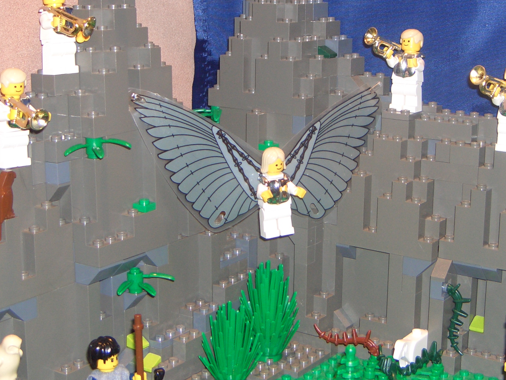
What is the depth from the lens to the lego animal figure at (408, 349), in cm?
48.8
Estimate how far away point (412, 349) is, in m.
0.48
